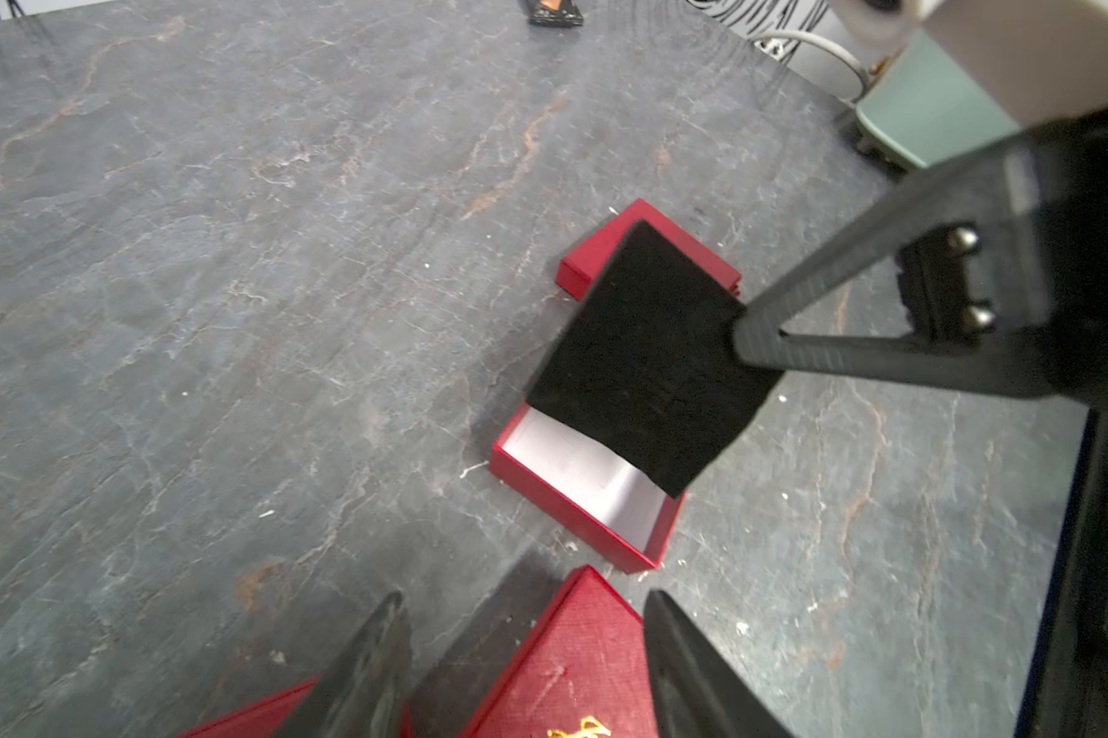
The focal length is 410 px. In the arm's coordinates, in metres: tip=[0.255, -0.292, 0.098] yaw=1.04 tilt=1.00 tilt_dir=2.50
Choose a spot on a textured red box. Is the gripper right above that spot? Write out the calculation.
Textured red box: at (576, 672)
Going straight down, the gripper lands at: (486, 615)
Error right in the picture ≈ 0.028 m
Error up in the picture ≈ -0.016 m
Picture right, in the arm's axes = (cos(yaw), sin(yaw)) = (cos(1.04), sin(1.04)) = (0.506, 0.862)
Picture up, in the arm's axes = (-sin(yaw), cos(yaw)) = (-0.862, 0.506)
Move = error right × picture right + error up × picture up = 0.028 × (0.506, 0.862) + (-0.016) × (-0.862, 0.506) = (0.028, 0.016) m
Target = tip + move = (0.255, -0.292) + (0.028, 0.016) = (0.283, -0.276) m
Distance to move = √(0.028² + 0.016²) = 0.032 m
Lined up (within 0.02 m)? 0.032 ≥ 0.02, so no
